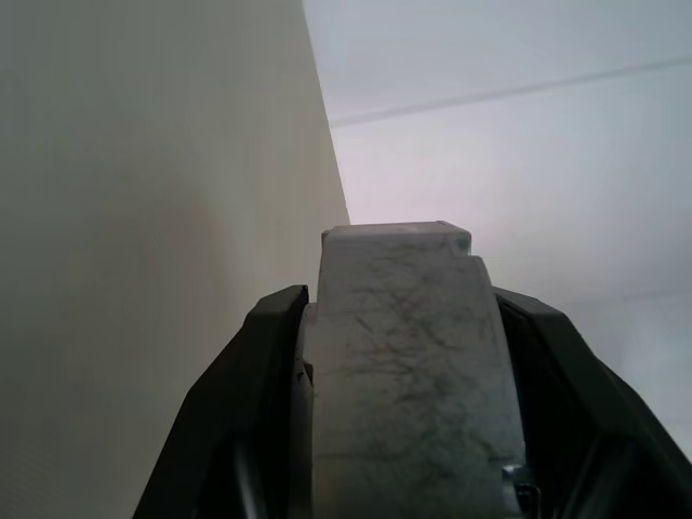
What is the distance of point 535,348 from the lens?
0.069 meters

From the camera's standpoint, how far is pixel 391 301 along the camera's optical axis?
0.244 ft

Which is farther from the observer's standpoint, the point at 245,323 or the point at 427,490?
the point at 245,323

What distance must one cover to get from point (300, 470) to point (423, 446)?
0.067ft

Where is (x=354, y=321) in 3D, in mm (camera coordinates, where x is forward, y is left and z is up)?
(72, -1, -10)

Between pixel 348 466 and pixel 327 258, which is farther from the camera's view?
pixel 327 258

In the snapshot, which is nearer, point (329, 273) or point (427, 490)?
point (427, 490)

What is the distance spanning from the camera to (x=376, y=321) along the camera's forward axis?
0.072m

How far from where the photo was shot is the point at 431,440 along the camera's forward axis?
0.061m

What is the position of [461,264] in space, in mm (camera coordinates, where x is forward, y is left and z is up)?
(80, -21, 0)

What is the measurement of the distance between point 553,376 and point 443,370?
0.054ft

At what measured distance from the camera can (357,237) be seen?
0.086 meters

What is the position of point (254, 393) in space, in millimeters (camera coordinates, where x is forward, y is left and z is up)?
(62, 14, -19)

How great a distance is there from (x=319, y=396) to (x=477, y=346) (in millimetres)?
26

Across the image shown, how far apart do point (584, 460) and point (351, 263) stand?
0.048 metres

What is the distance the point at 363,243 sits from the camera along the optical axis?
0.084m

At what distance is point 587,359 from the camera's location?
66 mm

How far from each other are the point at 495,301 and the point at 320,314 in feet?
0.101

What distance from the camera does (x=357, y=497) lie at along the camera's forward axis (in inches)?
2.26

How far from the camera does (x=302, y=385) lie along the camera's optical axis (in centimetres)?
7.4
